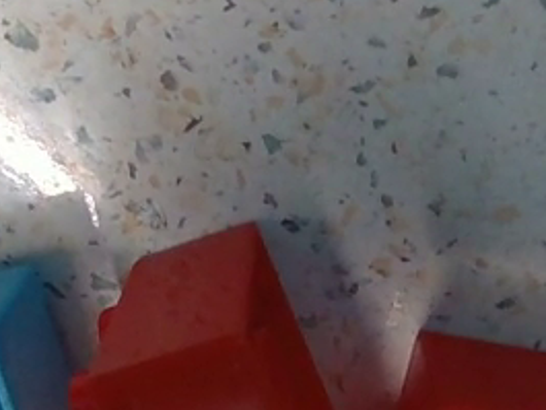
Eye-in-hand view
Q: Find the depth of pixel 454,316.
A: 0.122 m
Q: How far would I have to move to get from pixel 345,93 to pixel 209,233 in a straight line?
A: 0.028 m
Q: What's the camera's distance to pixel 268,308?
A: 0.103 m
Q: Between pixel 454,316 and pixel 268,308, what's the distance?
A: 0.033 m
